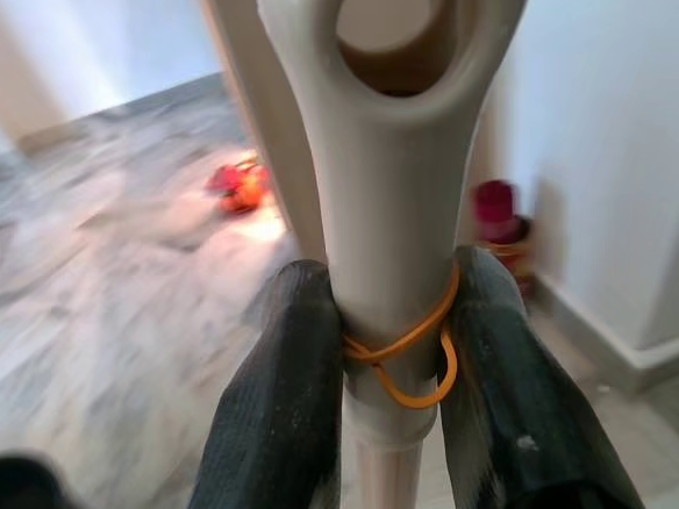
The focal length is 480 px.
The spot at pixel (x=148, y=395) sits 108.7 cm from the camera.
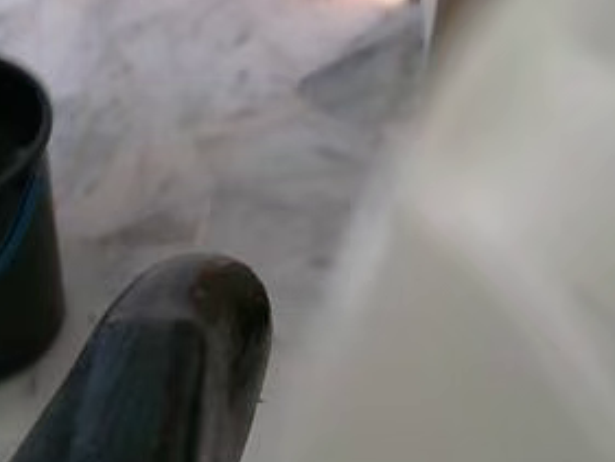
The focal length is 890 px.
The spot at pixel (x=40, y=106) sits 88.0 cm from the camera.
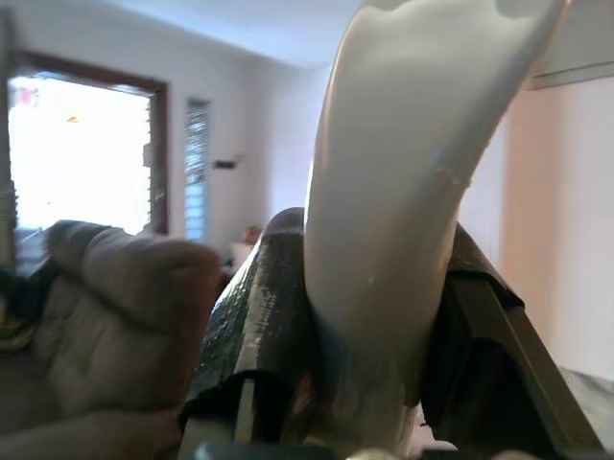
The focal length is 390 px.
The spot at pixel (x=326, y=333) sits 6.2 cm from the camera.
